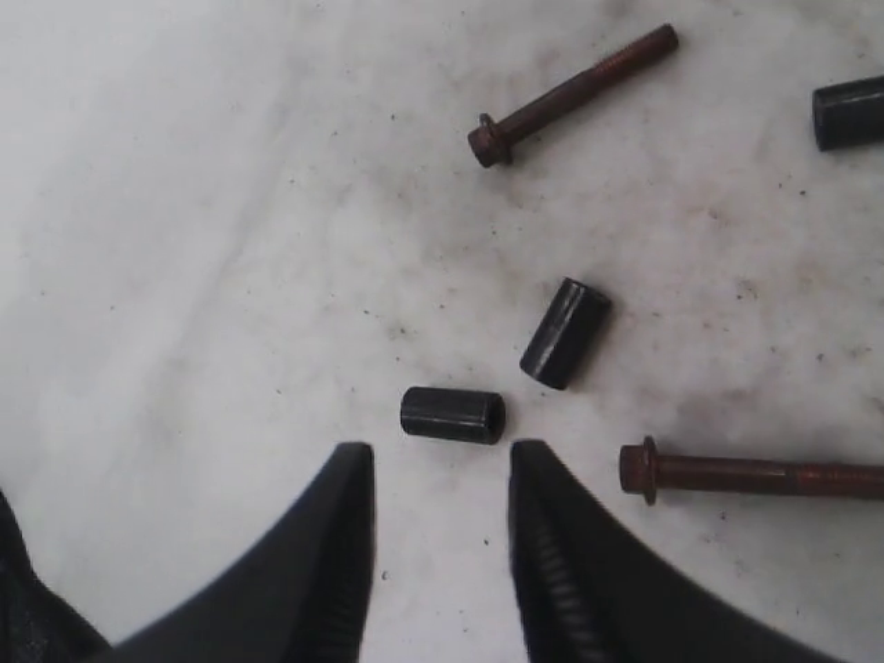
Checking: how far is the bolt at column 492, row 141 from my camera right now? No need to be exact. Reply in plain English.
The bolt at column 492, row 141 is at a depth of 23 cm.
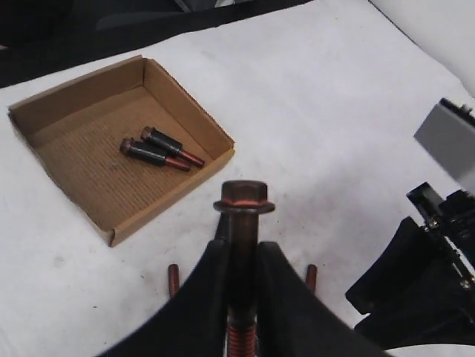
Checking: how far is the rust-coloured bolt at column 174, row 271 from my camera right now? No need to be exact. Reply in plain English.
The rust-coloured bolt at column 174, row 271 is at a depth of 33 cm.
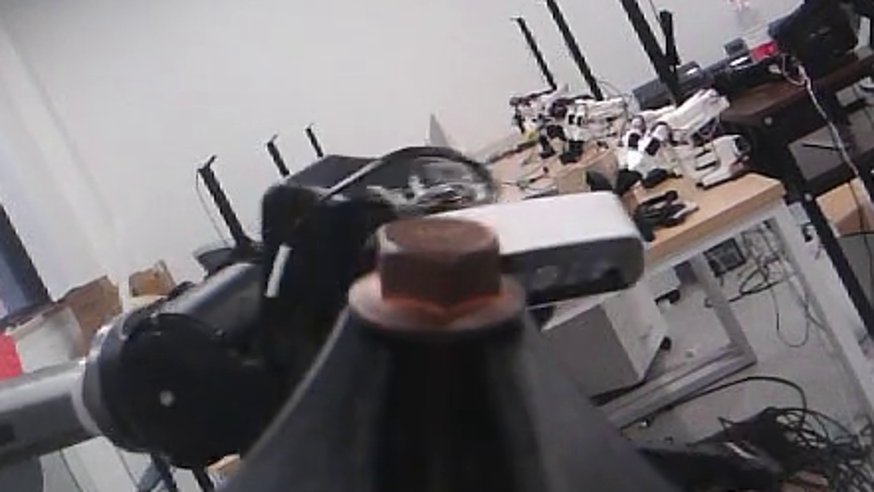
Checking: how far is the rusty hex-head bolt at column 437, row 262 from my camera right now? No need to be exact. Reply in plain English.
The rusty hex-head bolt at column 437, row 262 is at a depth of 11 cm.
